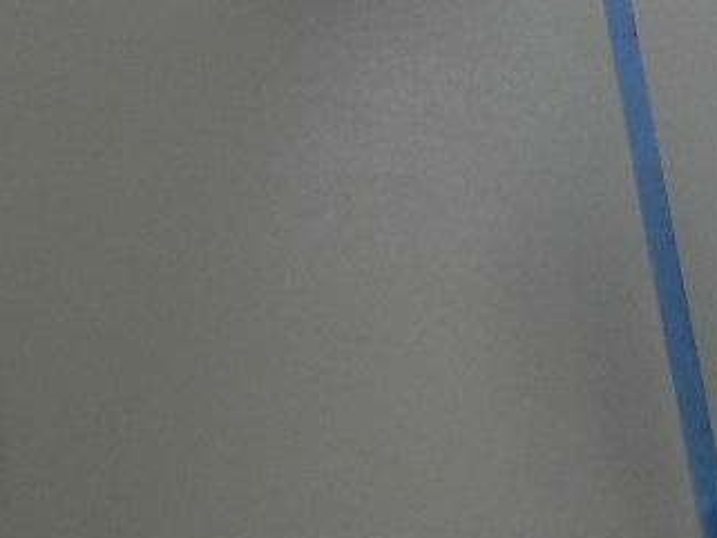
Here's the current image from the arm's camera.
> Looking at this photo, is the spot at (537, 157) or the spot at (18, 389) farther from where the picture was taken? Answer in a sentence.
In terms of distance to the camera, between the spot at (537, 157) and the spot at (18, 389) the larger belongs to the spot at (537, 157).
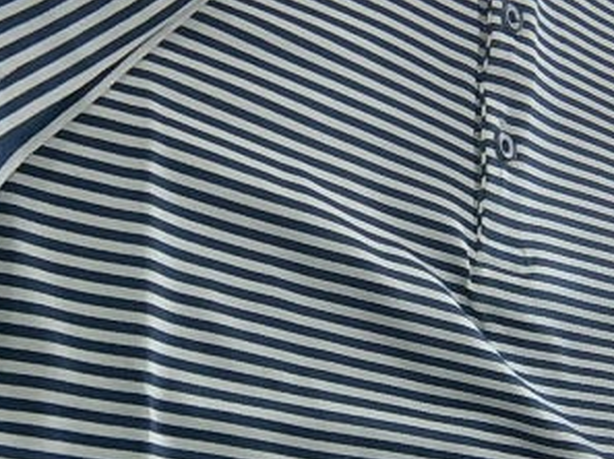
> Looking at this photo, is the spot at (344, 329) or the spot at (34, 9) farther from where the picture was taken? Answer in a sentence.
In terms of distance to the camera, between the spot at (344, 329) and the spot at (34, 9) the larger belongs to the spot at (344, 329).
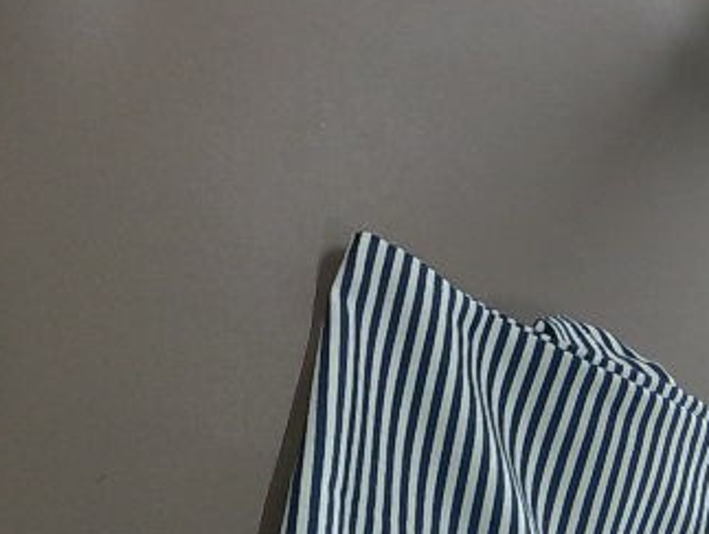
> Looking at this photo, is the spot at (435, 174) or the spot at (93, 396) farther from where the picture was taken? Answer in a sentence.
In terms of distance to the camera, between the spot at (435, 174) and the spot at (93, 396) the larger belongs to the spot at (435, 174).
